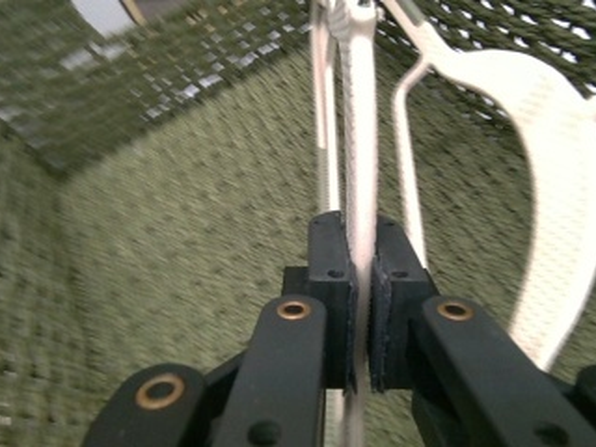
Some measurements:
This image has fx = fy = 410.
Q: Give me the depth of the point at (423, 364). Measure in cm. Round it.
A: Roughly 8 centimeters from the viewpoint.
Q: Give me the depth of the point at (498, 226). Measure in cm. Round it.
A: Roughly 20 centimeters from the viewpoint.
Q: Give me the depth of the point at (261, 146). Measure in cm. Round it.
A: Roughly 27 centimeters from the viewpoint.
